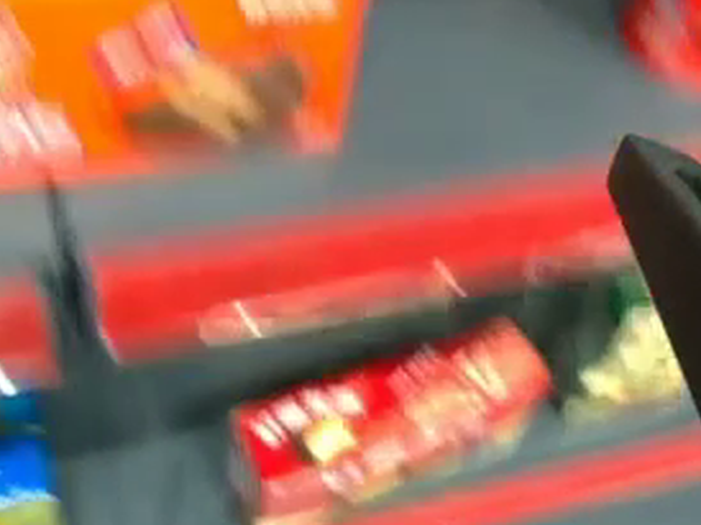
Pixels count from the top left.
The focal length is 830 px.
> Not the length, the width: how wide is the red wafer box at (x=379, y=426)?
Roughly 9.7 centimeters.
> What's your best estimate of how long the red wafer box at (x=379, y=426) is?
Roughly 25.9 centimeters.
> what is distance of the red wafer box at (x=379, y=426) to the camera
Roughly 62.3 centimeters.
